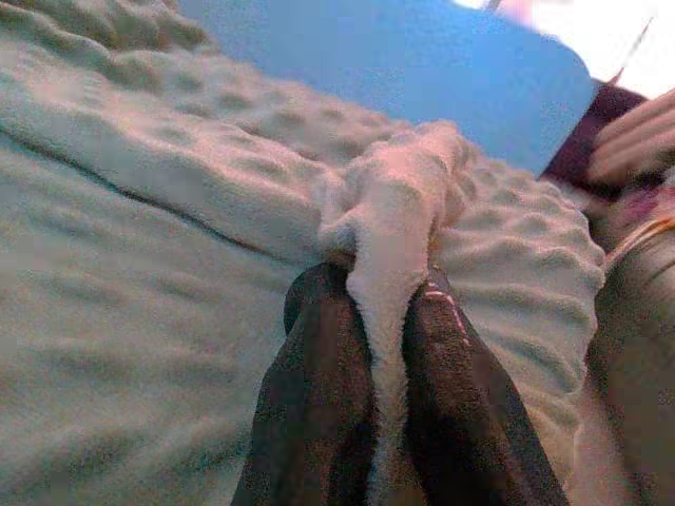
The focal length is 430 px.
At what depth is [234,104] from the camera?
0.166 meters

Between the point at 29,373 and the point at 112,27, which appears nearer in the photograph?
the point at 29,373

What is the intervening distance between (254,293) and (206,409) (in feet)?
0.093

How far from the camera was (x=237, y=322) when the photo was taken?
3.63 inches

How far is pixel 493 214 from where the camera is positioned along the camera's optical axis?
0.149m

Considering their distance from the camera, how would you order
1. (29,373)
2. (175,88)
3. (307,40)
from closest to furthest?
(29,373), (175,88), (307,40)

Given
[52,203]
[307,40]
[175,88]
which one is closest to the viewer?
[52,203]

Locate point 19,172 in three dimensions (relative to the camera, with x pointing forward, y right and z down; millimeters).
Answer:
(103, -78, -18)

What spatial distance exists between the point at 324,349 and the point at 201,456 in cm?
3.1

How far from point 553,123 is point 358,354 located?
0.892 ft

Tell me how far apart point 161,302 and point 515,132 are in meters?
0.263

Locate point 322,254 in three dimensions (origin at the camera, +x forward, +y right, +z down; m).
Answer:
(0.090, -0.004, 0.001)

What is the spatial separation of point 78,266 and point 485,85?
0.272 meters

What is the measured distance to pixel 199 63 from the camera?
7.20 inches

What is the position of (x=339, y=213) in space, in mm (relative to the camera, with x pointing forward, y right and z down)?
(95, 0, -8)

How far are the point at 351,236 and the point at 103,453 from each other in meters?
0.054

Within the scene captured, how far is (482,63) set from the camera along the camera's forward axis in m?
0.283

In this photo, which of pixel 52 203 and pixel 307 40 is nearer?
pixel 52 203

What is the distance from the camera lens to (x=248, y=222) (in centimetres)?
10.2

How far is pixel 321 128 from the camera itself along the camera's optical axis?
167mm

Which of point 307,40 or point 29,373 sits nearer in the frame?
point 29,373

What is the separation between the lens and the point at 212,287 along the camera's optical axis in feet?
0.316

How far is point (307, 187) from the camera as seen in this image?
116mm
